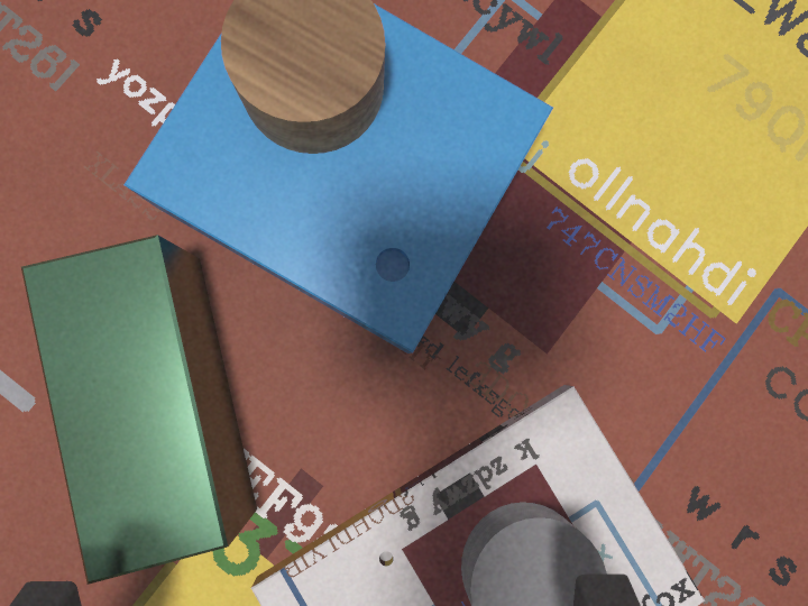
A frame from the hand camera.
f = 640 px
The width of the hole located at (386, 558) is 4 mm.
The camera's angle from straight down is 6 deg.
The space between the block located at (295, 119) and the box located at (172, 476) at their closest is 7 mm.
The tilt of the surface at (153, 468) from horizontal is 0 deg.
